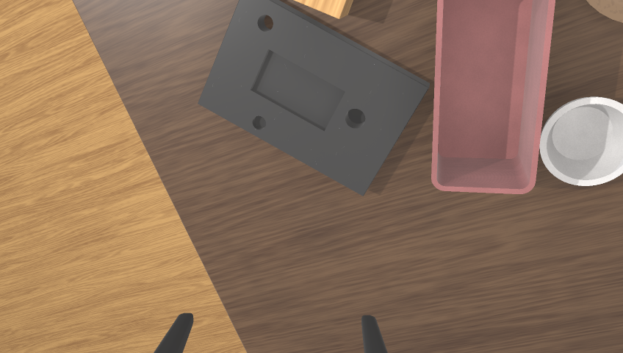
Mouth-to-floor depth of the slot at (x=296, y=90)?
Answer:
Around 0.5 cm
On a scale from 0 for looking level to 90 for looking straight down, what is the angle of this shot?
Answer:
Around 65 degrees
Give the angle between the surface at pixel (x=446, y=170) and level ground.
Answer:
Around 90 degrees
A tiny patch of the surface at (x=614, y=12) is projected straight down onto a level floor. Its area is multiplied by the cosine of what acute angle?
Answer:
Around 0 degrees
